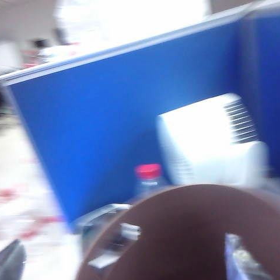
Looking through the camera, the surface at x=104, y=154 is about 717 mm away.
The red-capped bottle located at x=149, y=178 lies at roughly 543 mm from the camera.
The red-capped bottle located at x=149, y=178 lies at a distance from the surface at x=104, y=154 of about 212 mm.
Measured in 3D, the distance from the surface at x=55, y=77 to the surface at x=214, y=77 is 404 mm.
Along the camera's viewing axis, the surface at x=55, y=77 is 618 mm out.
When the surface at x=93, y=258 and the surface at x=68, y=187 are compared by camera distance, the farther is the surface at x=68, y=187.
